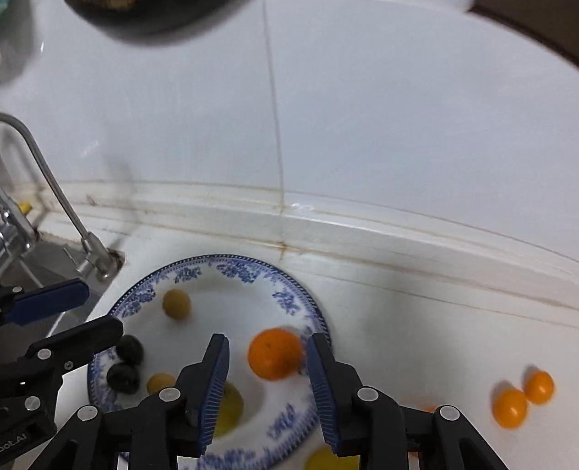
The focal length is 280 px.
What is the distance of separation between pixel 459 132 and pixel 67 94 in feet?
1.365

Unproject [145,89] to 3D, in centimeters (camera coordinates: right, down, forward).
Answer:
(-13.5, -14.6, 22.4)

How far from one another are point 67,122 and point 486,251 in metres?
0.517

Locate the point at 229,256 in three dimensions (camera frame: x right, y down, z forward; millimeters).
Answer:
(-60, 21, 280)

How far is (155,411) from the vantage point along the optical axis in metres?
0.060

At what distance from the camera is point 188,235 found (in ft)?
1.072

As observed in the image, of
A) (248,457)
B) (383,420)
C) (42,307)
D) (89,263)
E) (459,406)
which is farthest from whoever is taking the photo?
(89,263)

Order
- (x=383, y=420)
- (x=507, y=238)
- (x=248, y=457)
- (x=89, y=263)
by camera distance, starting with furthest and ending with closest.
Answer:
(x=89, y=263) > (x=507, y=238) > (x=248, y=457) > (x=383, y=420)

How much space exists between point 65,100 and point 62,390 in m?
0.340

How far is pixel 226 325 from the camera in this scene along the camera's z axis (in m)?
0.232

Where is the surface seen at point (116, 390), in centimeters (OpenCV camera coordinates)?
(-14.1, 12.4, 17.3)

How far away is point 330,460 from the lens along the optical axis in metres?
0.123

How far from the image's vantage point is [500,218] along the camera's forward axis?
0.694 ft

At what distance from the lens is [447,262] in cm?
24.8

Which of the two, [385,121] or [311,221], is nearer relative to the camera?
[385,121]

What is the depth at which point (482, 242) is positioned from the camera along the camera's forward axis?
0.760 feet

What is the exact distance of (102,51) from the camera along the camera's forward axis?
0.195 metres

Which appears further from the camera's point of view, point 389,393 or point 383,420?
point 389,393

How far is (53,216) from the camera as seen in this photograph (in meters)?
0.401

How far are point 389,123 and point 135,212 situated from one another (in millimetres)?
321

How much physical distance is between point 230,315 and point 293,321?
0.186ft

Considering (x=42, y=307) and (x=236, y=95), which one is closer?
(x=42, y=307)

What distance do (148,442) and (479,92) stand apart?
25.4 centimetres
